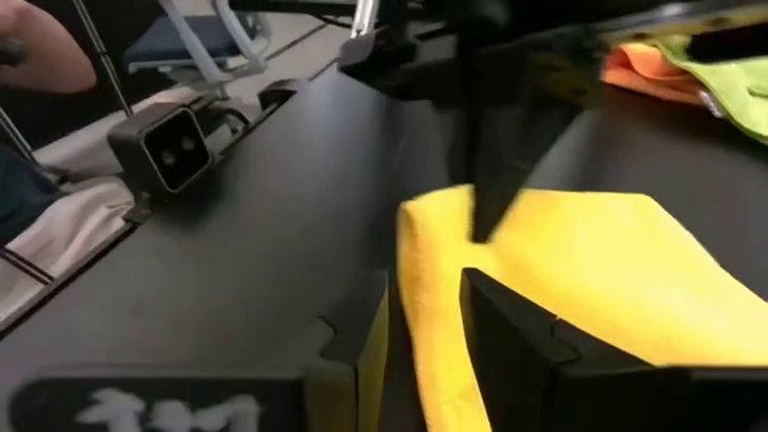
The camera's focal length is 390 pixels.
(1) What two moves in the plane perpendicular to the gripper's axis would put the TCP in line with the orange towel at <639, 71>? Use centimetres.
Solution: The in-plane displacement from the gripper axis to the orange towel at <639, 71> amounts to 21.0 centimetres to the right and 5.8 centimetres up.
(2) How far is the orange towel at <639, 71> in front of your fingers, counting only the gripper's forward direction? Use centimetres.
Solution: That'd be 26.4 centimetres.
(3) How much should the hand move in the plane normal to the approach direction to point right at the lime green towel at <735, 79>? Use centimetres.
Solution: Move the gripper 26.0 centimetres to the right and 5.2 centimetres up.
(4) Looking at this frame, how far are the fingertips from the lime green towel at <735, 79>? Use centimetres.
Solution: It measures 34.6 centimetres.
